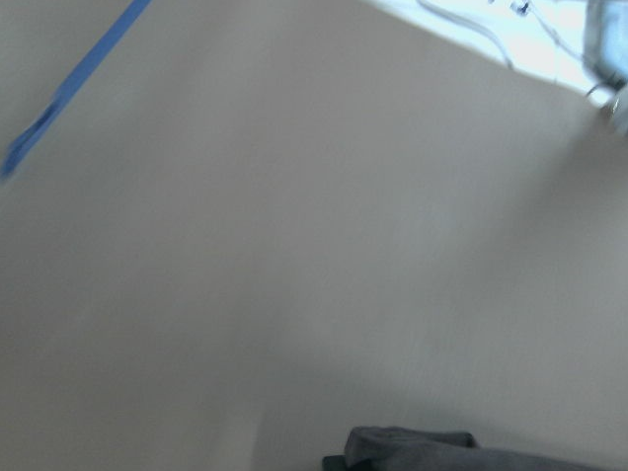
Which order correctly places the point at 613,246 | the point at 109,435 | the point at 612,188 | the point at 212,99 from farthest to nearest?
the point at 612,188, the point at 613,246, the point at 212,99, the point at 109,435

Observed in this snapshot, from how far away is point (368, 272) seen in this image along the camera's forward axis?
26.1cm

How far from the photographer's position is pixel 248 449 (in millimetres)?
203

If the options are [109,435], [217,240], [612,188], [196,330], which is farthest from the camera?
[612,188]

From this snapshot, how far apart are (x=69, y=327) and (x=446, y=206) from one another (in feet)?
0.741

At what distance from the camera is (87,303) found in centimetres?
21.4

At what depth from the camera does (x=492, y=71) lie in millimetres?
381

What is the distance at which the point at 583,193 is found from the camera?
341mm

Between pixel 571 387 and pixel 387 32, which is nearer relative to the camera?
pixel 571 387

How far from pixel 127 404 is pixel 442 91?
0.300 m

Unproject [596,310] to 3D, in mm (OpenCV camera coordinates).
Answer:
(181, 48, 292)

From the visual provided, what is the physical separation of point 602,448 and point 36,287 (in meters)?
0.302

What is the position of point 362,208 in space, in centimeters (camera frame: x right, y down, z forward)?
(3.0, -1.6, 28.1)

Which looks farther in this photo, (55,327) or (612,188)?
(612,188)

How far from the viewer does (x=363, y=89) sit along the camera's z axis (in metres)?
0.330

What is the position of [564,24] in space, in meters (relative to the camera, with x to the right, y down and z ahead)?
(0.356, -0.301, 0.653)

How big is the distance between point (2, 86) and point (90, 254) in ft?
0.382

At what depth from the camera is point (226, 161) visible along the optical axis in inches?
10.69

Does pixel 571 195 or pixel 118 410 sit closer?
pixel 118 410

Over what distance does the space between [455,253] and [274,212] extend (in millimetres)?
114

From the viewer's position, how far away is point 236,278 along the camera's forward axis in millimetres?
239

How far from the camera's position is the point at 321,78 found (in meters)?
0.325
